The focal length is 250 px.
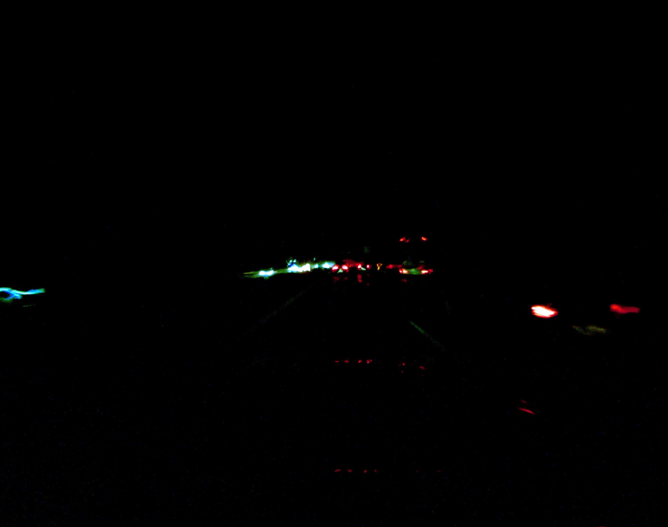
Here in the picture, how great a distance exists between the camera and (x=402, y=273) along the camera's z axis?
82.3 feet

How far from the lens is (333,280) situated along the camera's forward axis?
29812 millimetres

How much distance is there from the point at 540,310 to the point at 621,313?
848 millimetres

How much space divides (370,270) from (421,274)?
14.9 meters

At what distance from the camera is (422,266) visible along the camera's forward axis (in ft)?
82.0

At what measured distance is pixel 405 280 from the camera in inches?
980

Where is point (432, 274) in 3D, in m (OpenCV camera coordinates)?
(9.31, 1.25, 24.71)

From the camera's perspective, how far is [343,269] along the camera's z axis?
29848 mm

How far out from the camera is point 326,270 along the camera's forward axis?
2991 centimetres

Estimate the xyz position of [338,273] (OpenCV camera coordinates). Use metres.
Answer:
(-0.04, 1.40, 29.92)

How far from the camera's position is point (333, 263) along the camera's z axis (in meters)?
30.2

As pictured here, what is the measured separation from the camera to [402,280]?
82.1 ft

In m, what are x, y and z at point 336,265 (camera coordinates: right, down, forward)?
(-0.23, 0.45, 29.98)

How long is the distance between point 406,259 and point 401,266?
2.70ft

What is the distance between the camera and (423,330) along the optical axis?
5.66 meters
